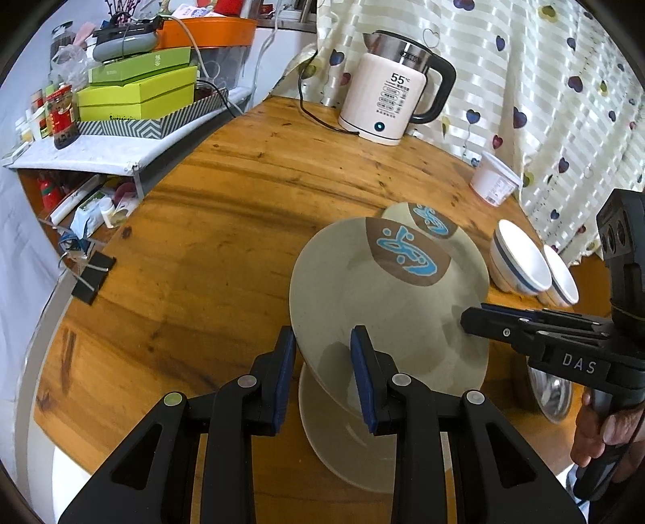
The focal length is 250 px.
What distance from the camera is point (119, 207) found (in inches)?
18.19

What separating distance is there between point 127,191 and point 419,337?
2.362 ft

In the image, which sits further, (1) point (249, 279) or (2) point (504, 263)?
(2) point (504, 263)

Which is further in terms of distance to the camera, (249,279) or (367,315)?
(249,279)

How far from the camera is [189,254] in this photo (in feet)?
0.634

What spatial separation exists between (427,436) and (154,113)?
1.629ft

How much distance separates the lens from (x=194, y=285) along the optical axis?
178mm

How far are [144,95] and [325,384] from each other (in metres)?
0.454

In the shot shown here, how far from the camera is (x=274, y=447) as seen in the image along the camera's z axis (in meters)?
0.125

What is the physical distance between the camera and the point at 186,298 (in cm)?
17.0

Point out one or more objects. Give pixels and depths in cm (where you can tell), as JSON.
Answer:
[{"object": "blue fish motif", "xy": [418, 263], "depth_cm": 18.3}, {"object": "matching plate", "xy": [347, 439], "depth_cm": 11.1}, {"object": "white tub", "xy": [494, 181], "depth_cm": 39.8}, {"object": "blue band", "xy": [512, 267]}, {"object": "steel bowl", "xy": [552, 395]}, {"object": "cluttered shelf", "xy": [133, 101]}]

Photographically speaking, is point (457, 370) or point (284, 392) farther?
point (457, 370)

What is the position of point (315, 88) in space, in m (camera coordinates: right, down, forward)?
(-0.015, -0.489, 0.536)

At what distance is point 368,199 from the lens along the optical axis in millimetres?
302

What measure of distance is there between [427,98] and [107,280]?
2.244 feet

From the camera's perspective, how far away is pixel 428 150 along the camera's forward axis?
1.735 ft

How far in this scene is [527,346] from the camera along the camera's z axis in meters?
0.100

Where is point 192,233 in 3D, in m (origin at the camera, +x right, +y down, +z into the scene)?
(-0.119, -0.034, 0.206)
